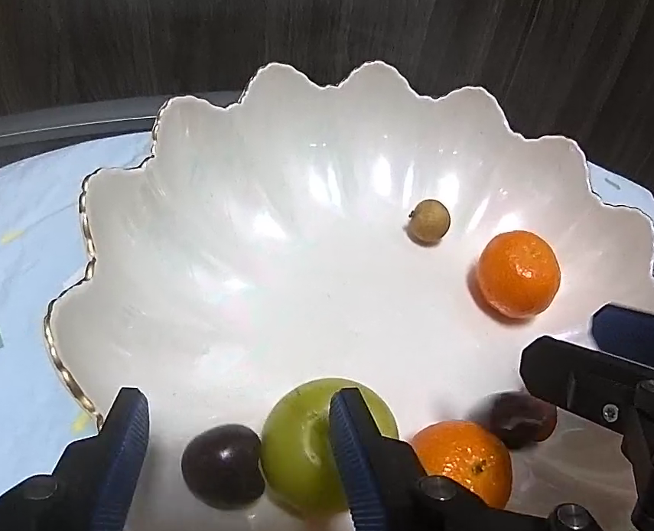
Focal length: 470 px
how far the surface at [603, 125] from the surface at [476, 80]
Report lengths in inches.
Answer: 9.5 in
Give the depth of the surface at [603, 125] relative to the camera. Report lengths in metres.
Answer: 0.562 m
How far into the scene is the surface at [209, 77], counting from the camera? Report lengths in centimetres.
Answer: 40.8 cm
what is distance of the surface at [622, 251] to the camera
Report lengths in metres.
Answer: 0.226 m
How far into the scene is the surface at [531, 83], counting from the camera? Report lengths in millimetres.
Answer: 488 mm
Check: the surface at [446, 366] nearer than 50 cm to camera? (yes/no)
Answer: yes
